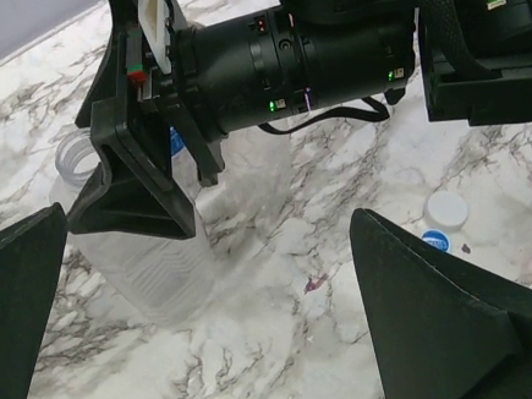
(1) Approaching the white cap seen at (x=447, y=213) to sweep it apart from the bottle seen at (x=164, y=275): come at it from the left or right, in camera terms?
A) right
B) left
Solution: B
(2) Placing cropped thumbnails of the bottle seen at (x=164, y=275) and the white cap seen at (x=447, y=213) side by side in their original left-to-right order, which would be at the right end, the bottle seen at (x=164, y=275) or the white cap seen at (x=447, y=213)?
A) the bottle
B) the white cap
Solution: B
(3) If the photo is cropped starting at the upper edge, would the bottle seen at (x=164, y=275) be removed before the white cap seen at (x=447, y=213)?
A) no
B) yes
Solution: A
